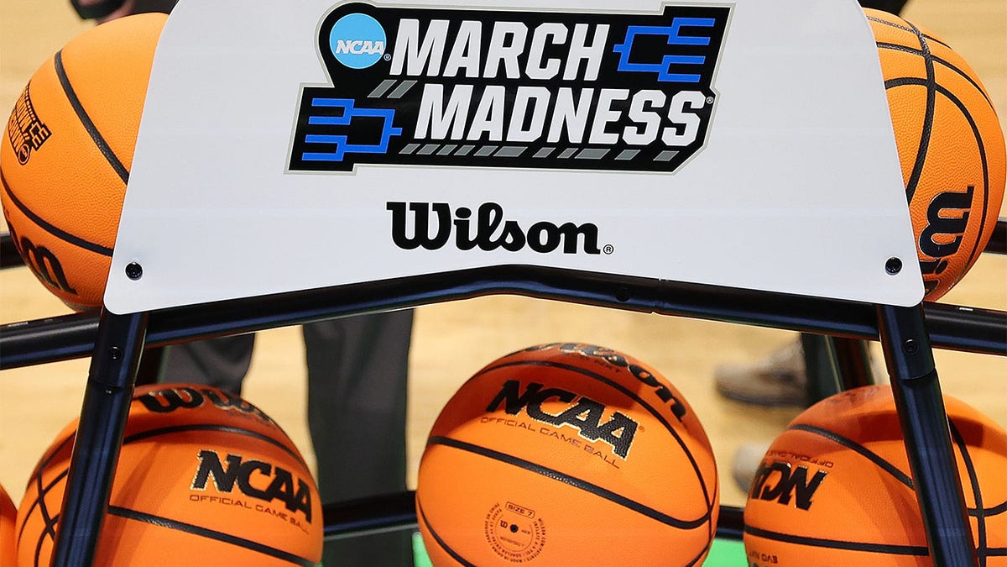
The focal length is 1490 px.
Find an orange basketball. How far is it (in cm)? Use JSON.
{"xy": [190, 487], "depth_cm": 120.4}
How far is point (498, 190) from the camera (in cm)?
110.0
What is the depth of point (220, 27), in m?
1.074
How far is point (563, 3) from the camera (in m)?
1.069
